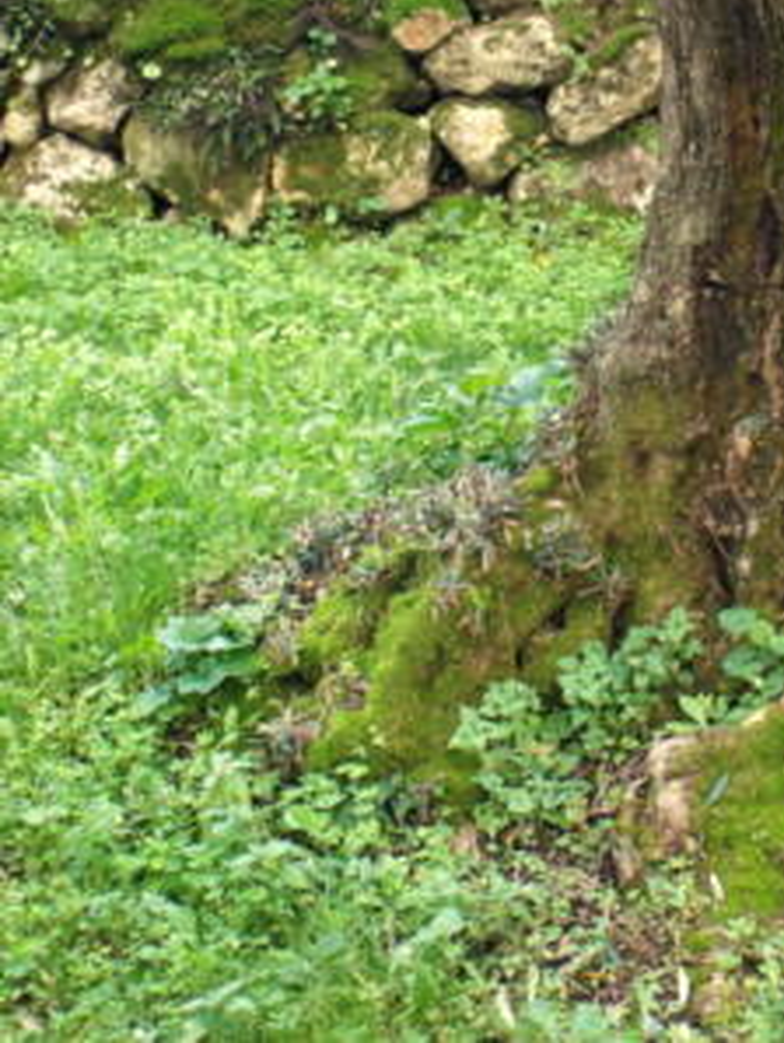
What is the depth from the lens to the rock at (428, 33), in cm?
1060.0
